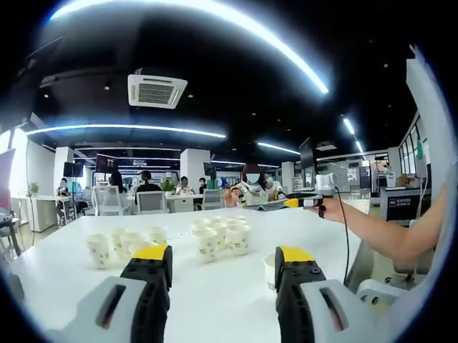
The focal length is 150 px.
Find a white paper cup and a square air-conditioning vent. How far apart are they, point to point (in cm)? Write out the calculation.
White paper cup: at (205, 237), depth ~ 36.7 cm
Square air-conditioning vent: at (150, 91), depth ~ 189.7 cm
Gap in the image plane ~ 196.9 cm
Depth gap = 189.7 - 36.7 = 153.0 cm
Straight-line distance = sqrt(gap in the image plane**2 + depth gap**2) = sqrt(196.9**2 + 153.0**2) = 249.4 cm
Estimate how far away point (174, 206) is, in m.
2.813
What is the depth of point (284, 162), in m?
5.596
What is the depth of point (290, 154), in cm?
556.7
